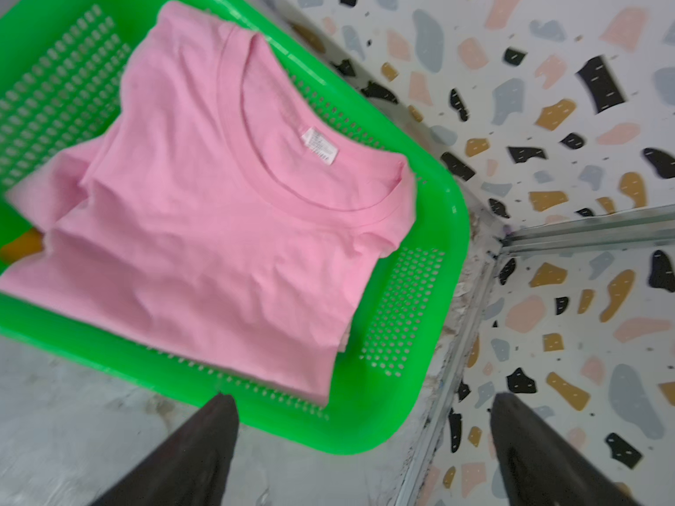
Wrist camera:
Distance from the fingertips to the green basket seen at 384,417: 191 mm.
Distance from the fingertips to the pink t-shirt seen at 206,214: 215 mm.
